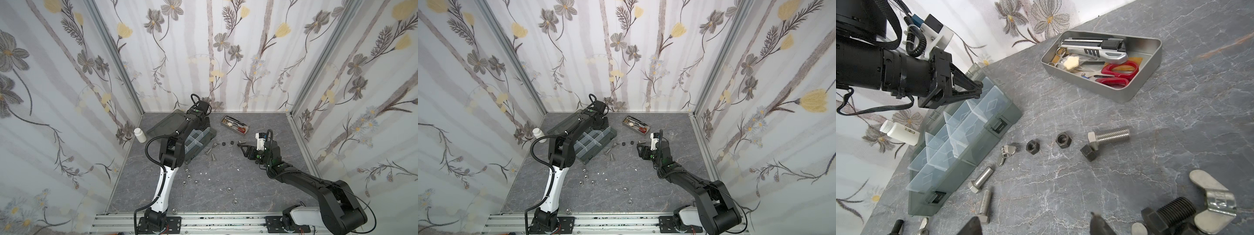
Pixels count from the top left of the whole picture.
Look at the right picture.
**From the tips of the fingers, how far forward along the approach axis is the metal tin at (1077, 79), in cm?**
Still 22.5 centimetres.

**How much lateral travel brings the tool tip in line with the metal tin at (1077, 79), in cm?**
That's 7.6 centimetres to the right.

